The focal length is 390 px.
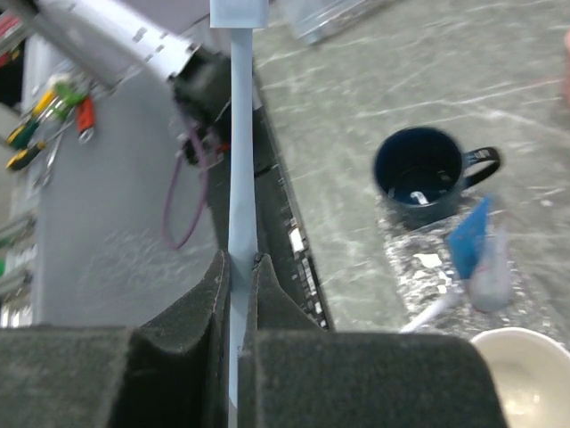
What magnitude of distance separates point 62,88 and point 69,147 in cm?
14.4

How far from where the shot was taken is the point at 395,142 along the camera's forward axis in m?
0.417

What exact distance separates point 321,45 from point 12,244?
696mm

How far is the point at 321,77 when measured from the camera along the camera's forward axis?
591 millimetres

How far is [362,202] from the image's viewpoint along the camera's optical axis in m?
0.494

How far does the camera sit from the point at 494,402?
3.2 centimetres

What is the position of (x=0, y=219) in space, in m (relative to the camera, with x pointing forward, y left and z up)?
(2.143, 1.668, -0.034)

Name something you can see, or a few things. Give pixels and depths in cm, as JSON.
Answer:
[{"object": "brush", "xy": [430, 314], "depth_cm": 37.7}, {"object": "tube", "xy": [490, 281], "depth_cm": 28.6}]

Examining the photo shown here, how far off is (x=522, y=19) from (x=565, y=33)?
5.3 centimetres

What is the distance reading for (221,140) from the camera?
58.7 centimetres

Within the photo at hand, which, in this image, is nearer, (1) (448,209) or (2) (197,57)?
(1) (448,209)

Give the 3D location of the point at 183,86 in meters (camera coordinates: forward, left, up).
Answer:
(0.477, 0.128, 0.161)

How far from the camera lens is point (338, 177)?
51.9 centimetres

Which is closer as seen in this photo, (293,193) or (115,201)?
(293,193)

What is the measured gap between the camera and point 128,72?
30.92 inches

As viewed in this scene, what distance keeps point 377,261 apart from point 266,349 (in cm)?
44.4

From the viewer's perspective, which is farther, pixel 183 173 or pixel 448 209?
pixel 183 173

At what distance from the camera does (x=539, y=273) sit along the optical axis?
0.398m
